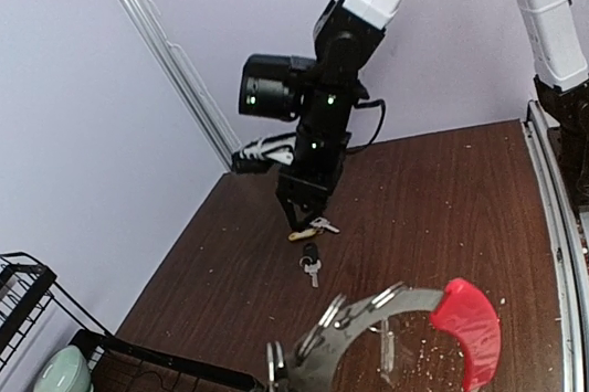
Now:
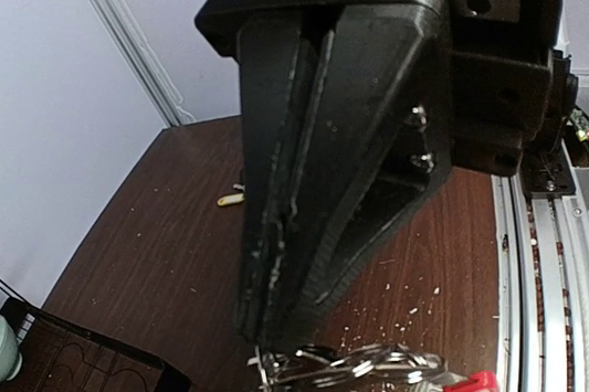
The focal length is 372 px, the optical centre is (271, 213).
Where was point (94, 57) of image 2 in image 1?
[158, 104]
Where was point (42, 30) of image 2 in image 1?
[109, 77]
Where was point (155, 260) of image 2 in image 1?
[230, 293]
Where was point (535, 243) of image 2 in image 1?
[586, 251]
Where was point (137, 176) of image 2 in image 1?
[203, 217]
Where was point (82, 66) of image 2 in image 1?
[147, 112]
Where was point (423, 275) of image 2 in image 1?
[489, 288]
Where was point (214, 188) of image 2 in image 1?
[283, 225]
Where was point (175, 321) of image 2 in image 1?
[255, 348]
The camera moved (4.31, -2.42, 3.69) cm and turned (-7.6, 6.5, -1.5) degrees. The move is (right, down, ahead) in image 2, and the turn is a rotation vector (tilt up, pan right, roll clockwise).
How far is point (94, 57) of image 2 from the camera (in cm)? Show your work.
Match in image 1: (158, 104)
Lens distortion: too large to triangulate
Depth by eye ~ 69.6 cm
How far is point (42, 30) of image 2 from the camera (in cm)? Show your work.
Match in image 1: (109, 77)
Lens distortion: too large to triangulate
Depth by eye ~ 57.5 cm
